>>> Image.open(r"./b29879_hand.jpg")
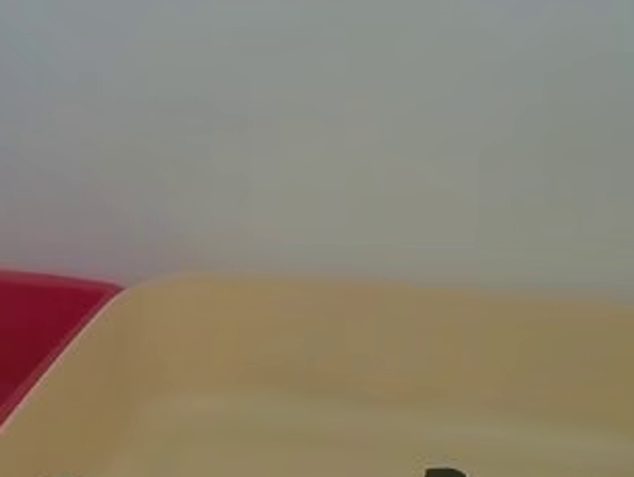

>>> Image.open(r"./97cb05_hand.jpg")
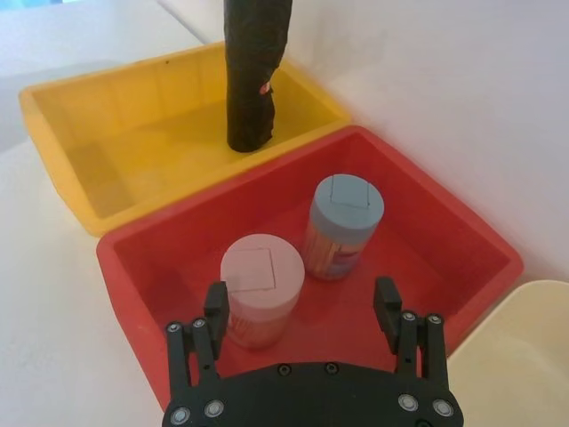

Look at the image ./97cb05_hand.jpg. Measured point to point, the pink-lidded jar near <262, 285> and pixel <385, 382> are 10.4 cm apart.
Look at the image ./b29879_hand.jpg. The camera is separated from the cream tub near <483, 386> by 42.6 cm.
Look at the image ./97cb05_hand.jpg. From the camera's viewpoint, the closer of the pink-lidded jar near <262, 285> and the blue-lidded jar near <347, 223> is the pink-lidded jar.
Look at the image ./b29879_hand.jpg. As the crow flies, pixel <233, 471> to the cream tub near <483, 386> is 13.6 cm.
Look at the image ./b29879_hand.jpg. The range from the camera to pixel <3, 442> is 28.0 cm.
